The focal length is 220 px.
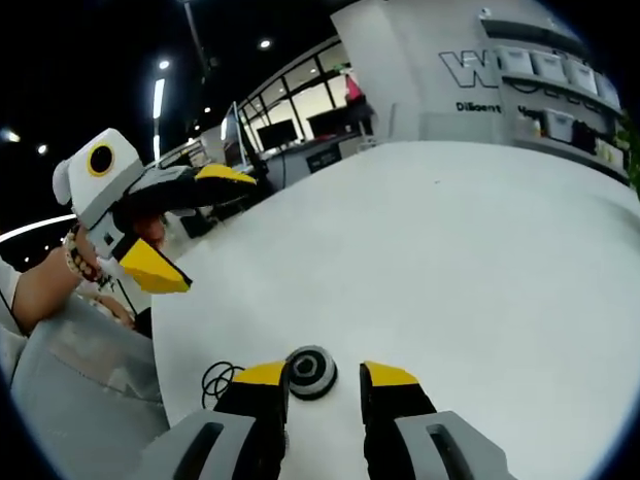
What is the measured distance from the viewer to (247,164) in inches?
25.64

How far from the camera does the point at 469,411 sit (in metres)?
0.084

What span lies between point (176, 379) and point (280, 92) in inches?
173.63

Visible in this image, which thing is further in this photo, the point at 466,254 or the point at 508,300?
the point at 466,254

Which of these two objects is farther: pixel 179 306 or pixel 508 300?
pixel 179 306

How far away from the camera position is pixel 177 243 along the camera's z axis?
305.6cm

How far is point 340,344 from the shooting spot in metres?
0.172

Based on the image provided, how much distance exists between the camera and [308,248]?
1.081ft

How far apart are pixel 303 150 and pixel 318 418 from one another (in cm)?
210.2

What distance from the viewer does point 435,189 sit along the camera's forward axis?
38.7 centimetres

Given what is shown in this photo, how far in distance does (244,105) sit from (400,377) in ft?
16.906

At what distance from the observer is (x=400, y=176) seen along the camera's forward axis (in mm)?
502

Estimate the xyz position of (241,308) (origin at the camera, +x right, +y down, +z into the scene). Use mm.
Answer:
(-100, 85, 254)

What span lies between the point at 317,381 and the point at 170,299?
35.0 centimetres

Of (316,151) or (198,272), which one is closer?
(198,272)

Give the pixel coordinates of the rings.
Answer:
[220,380]

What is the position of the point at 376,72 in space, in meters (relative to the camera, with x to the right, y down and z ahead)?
(0.576, -1.788, 1.745)

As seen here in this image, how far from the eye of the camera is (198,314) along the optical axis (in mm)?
268
